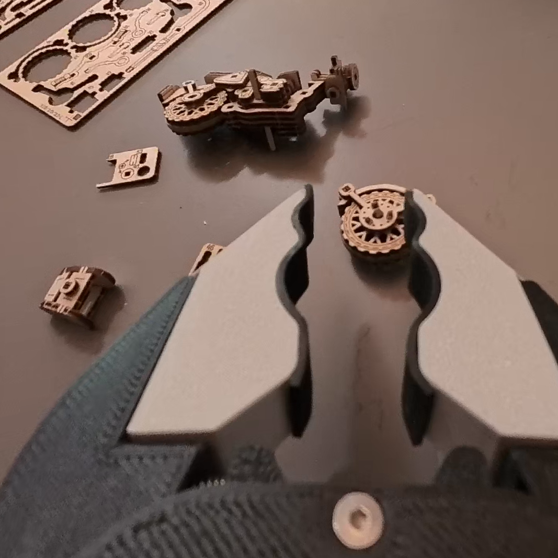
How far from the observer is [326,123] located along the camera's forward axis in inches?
8.71

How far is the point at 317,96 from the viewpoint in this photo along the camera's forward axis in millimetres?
208

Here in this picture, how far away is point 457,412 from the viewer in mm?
66

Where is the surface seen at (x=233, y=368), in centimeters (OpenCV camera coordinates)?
(-0.7, 1.5, 7.8)

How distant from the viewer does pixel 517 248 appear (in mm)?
164

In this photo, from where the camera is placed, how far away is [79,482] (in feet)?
0.221

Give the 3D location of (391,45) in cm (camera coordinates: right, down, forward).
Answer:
(6.9, -14.3, 23.2)

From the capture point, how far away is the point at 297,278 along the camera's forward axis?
0.360 ft

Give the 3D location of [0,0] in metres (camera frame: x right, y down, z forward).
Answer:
(-0.216, -0.226, 0.360)

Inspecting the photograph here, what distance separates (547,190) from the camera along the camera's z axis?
0.169 m

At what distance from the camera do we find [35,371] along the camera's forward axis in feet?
0.690

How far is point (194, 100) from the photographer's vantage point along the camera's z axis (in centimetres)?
21.8

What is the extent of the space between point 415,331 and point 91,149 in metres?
0.241
